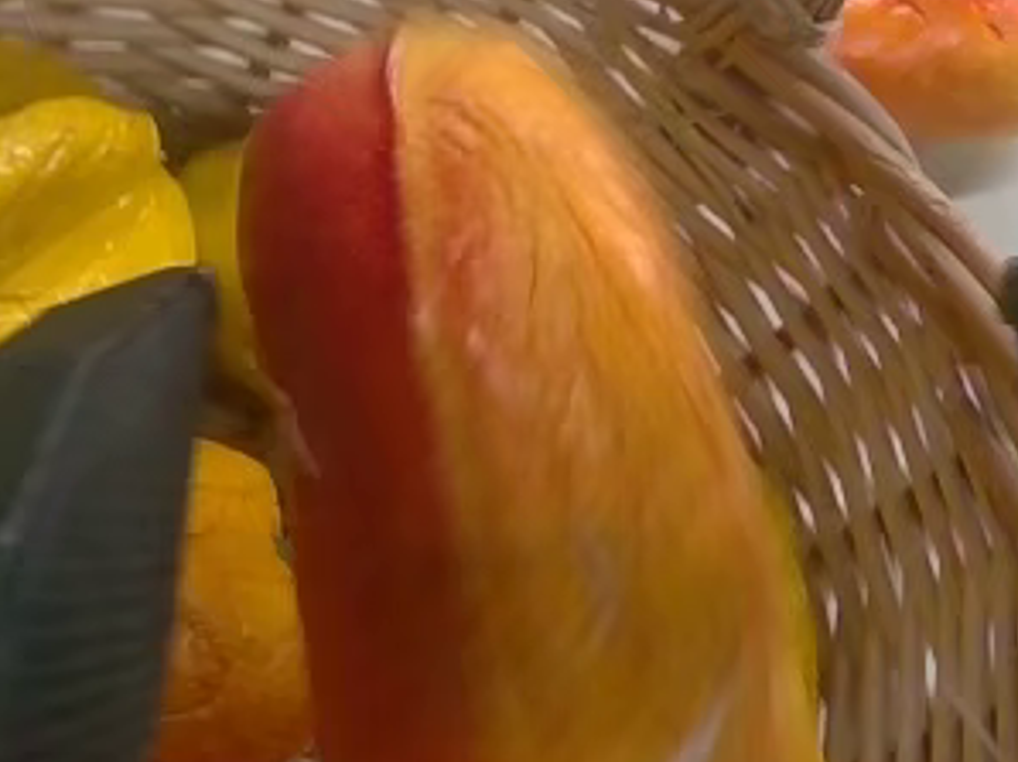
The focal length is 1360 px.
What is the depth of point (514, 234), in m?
0.11
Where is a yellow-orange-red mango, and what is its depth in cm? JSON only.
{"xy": [565, 668], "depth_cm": 10.5}
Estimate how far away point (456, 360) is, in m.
0.11
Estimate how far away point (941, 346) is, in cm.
20.1
